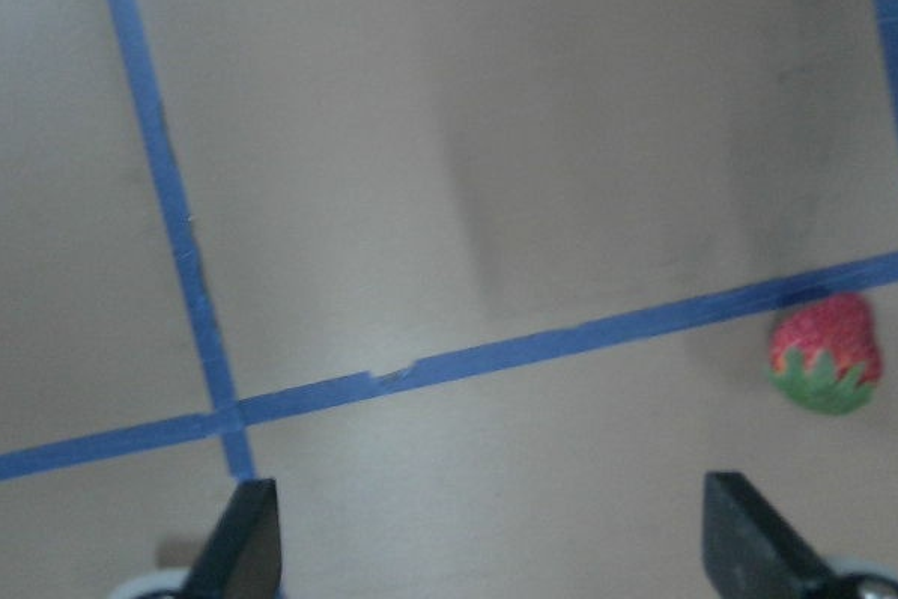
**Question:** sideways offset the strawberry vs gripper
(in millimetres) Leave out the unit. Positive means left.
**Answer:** -103

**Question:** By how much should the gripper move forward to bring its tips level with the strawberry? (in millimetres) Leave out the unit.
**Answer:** 49

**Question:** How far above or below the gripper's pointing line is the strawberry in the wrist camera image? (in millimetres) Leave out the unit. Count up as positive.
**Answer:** +19

